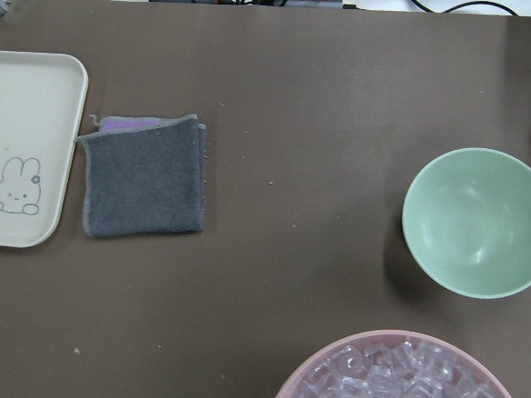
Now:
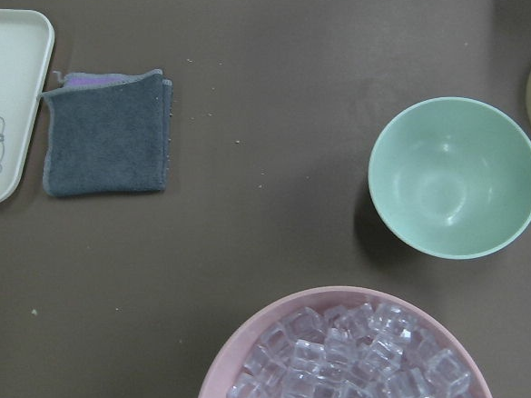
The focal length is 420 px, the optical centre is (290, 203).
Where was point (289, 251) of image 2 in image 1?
[323, 288]
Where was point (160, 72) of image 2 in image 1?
[195, 116]
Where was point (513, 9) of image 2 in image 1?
[523, 59]
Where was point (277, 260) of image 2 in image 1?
[312, 297]
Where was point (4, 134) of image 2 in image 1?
[39, 175]
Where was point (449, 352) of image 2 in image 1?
[486, 386]
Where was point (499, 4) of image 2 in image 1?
[510, 55]
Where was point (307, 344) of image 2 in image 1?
[351, 381]
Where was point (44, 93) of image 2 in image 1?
[80, 136]
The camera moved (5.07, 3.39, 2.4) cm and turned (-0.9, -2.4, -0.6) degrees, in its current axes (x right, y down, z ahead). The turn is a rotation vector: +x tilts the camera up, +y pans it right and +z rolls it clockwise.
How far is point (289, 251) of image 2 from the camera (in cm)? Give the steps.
In image 1: (323, 288)
Lens distortion: small
Corrected for the turn = (323, 288) rotated by (0.9, 2.4, 0.6) degrees = (340, 282)
Disparity in x = 340 − 289 = 51 px
Pixels from centre = 340 − 290 = 50 px
Depth = (focal length × move right − pixels from centre × move ahead) ÷ disparity = (420 × 5.07 − 50 × 2.4) ÷ 51 = (2129.4 − 120) ÷ 51 = 2009.4 ÷ 51 = 39.4 cm
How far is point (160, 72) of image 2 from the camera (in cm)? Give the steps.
In image 1: (195, 116)
Lens distortion: small
Corrected for the turn = (195, 116) rotated by (0.9, 2.4, 0.6) degrees = (214, 109)
Disparity in x = 214 − 160 = 54 px
Pixels from centre = 214 − 290 = -76 px
Depth = (focal length × move right − pixels from centre × move ahead) ÷ disparity = (420 × 5.07 − (-76) × 2.4) ÷ 54 = (2129.4 − (-182.4)) ÷ 54 = 2311.8 ÷ 54 = 42.8 cm
